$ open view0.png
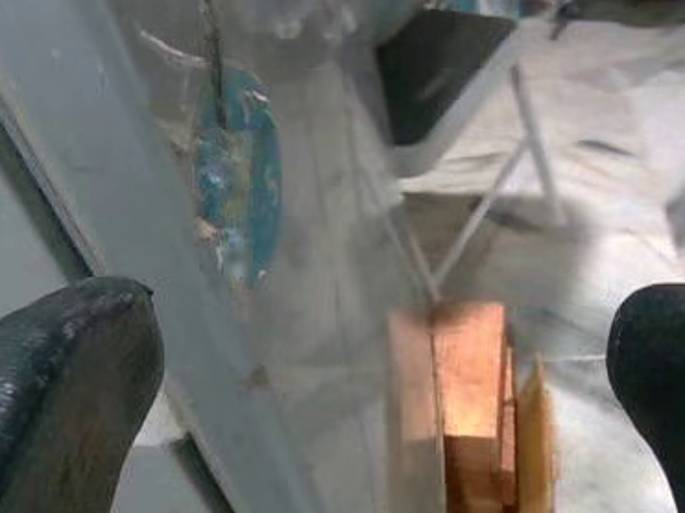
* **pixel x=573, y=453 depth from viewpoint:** 37 inches
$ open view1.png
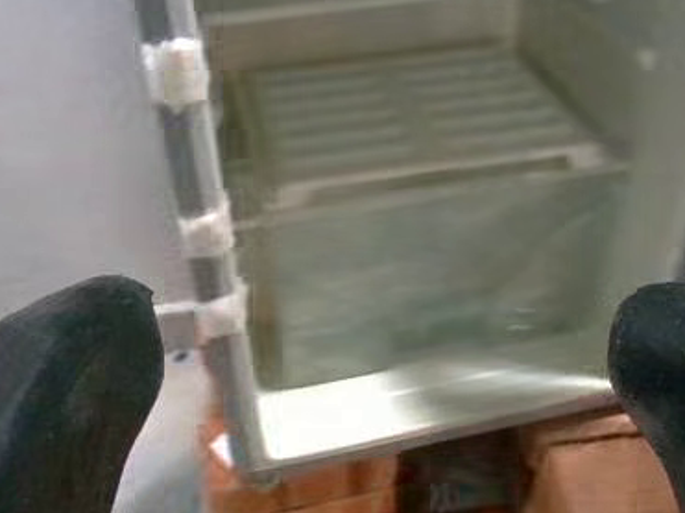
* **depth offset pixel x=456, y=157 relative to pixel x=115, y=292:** 22 inches
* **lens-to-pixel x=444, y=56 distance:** 33 inches
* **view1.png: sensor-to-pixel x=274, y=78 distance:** 32 inches
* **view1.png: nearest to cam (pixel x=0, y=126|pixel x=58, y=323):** Pixel x=58, y=323
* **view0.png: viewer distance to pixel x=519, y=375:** 41 inches
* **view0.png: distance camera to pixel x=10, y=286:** 9 inches
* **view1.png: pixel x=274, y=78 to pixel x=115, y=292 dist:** 29 inches
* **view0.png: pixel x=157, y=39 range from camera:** 8 inches
